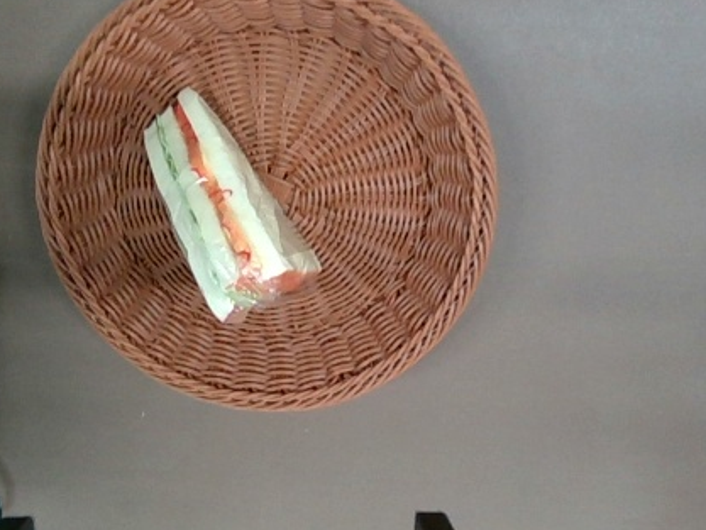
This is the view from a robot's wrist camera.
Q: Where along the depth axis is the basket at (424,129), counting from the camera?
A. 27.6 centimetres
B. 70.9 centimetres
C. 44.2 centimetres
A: C
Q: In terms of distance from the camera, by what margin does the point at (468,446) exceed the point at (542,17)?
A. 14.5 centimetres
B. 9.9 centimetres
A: B
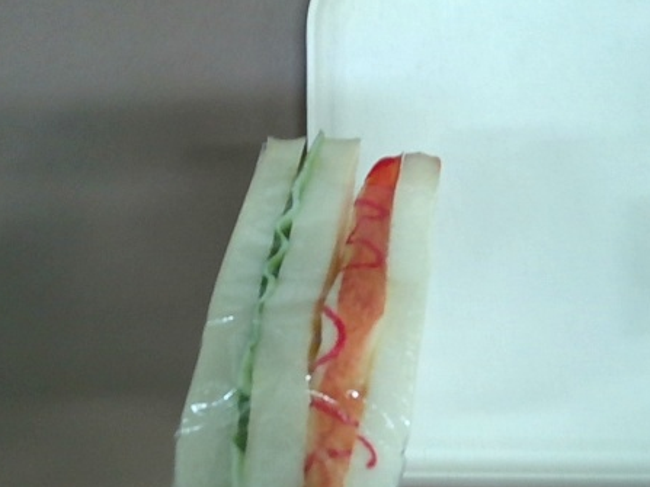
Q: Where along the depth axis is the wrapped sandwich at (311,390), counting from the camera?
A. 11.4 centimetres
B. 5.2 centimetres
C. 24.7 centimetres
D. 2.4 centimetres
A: A
